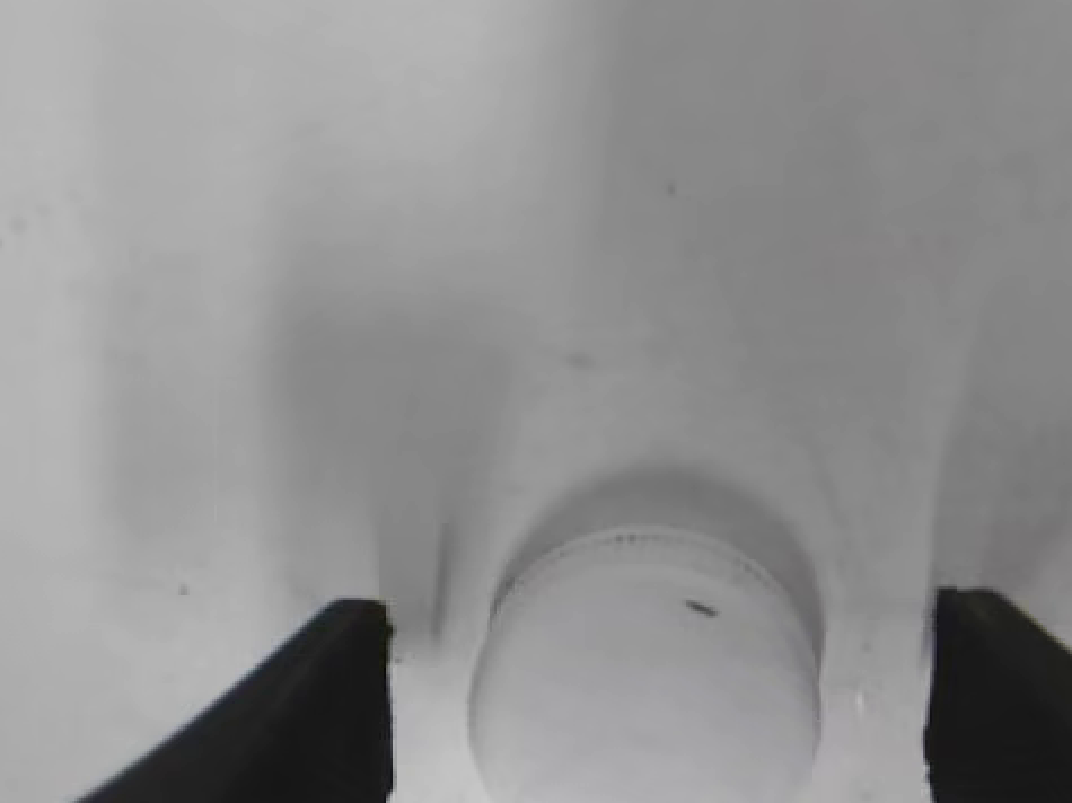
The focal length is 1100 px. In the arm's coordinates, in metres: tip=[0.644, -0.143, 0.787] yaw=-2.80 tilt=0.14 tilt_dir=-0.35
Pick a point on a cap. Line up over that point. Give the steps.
Cap: at (648, 698)
Where the gripper would land: (663, 671)
Gap right in the image ≈ -0.001 m
Gap up in the image ≈ -0.004 m
Image right, in the arm's axes = (cos(yaw), sin(yaw)) = (cos(-2.80), sin(-2.80)) = (-0.942, -0.335)
Image up, in the arm's axes = (-sin(yaw), cos(yaw)) = (0.335, -0.942)
Move = gap right · image right + gap up · image up = -0.001 · (-0.942, -0.335) + (-0.004) · (0.335, -0.942) = (0.000, 0.004) m
New position = tip + move = (0.644, -0.143) + (0.000, 0.004) = (0.644, -0.139) m
Distance to move = √(0.000² + 0.004²) = 0.004 m
Already lined up (within 0.02 m)? 0.004 < 0.02, so yes
